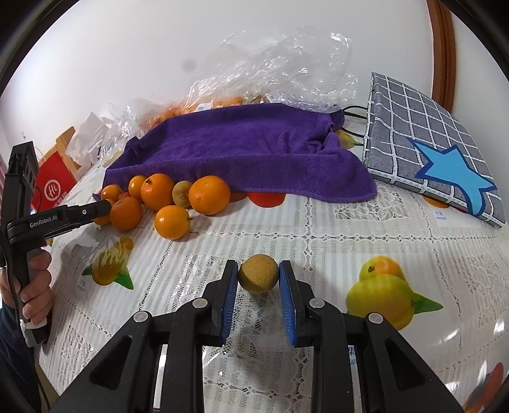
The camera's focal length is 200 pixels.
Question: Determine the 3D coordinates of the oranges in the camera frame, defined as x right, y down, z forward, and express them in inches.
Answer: (-1.7, -0.8, 6.8)

